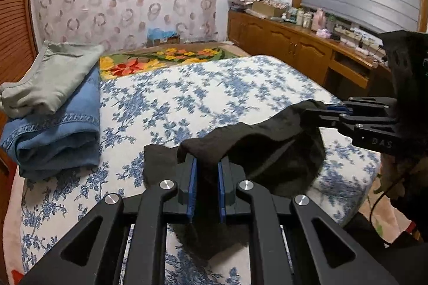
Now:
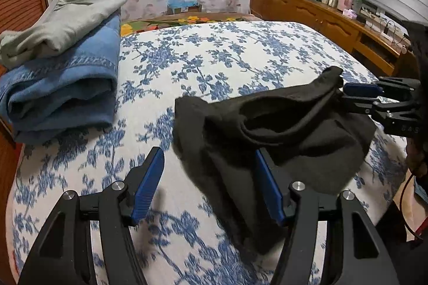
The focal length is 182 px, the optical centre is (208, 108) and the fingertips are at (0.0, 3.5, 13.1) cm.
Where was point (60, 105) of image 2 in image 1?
[58, 153]
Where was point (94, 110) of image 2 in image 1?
[83, 155]
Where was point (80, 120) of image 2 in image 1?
[73, 162]
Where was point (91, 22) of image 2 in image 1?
[75, 82]
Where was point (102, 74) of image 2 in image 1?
[87, 129]
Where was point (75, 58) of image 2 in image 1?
[66, 115]
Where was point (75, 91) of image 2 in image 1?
[68, 142]
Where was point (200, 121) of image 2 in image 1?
[162, 163]
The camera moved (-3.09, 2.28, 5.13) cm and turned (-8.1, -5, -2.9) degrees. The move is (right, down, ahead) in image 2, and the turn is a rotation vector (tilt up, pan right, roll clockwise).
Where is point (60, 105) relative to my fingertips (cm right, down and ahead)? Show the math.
Same point in image 1: (58, 153)
Lens distortion: too large to triangulate
Depth ≈ 12.6 cm
Right of the camera ≈ -13.5 cm
Down from the camera ≈ -0.2 cm
From the fingertips = (right, down, depth) − fingertips = (-13.5, -0.2, 12.6) − (0.0, 3.5, 13.1) = (-13.5, -3.7, -0.5) cm
Is that point where the fingertips would close? no
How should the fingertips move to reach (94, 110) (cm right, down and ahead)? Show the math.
Same point in image 1: (83, 155)
Lens distortion: too large to triangulate
Depth ≈ 15.6 cm
Right of the camera ≈ -11.3 cm
Down from the camera ≈ 0.2 cm
From the fingertips = (right, down, depth) − fingertips = (-11.3, 0.2, 15.6) − (0.0, 3.5, 13.1) = (-11.3, -3.3, 2.5) cm
Is that point where the fingertips would close? no
